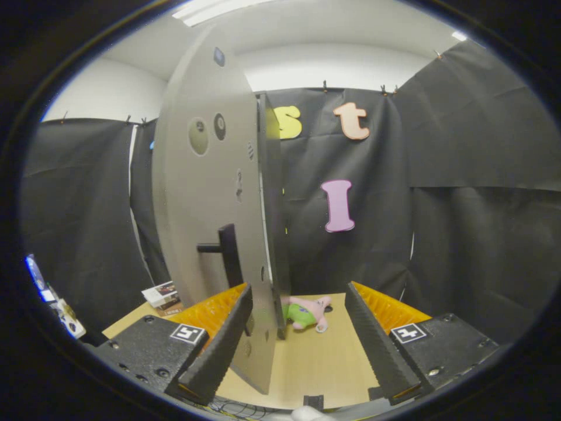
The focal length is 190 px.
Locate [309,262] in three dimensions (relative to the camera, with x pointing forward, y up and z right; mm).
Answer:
(1075, -351, 167)

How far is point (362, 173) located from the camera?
3.249 feet

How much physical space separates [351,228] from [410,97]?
3.291 feet

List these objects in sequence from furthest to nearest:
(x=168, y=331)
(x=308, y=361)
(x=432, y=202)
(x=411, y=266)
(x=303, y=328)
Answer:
(x=411, y=266)
(x=432, y=202)
(x=303, y=328)
(x=308, y=361)
(x=168, y=331)

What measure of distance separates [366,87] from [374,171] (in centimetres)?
70.8

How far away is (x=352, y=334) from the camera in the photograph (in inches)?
21.26

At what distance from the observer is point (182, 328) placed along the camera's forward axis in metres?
0.070

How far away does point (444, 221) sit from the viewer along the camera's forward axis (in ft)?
2.250

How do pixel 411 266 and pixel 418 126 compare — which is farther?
pixel 411 266

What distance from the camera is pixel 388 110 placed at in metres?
0.933

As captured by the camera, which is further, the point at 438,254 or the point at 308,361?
the point at 438,254

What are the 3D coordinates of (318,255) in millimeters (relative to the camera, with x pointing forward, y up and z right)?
(1065, -301, 220)

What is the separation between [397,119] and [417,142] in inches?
10.09

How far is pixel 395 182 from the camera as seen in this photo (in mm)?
969

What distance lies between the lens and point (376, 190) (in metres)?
0.995

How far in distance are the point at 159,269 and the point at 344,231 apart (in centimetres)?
129.2

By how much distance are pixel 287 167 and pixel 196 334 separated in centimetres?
104.1

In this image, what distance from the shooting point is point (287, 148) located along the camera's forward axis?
1040 mm

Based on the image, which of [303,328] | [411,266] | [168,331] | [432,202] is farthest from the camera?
[411,266]

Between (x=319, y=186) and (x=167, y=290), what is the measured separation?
1.046m

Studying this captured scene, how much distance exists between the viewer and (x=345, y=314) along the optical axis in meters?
0.697

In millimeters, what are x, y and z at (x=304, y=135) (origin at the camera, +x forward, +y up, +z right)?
(1025, 495, 132)

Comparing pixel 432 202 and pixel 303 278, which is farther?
pixel 303 278
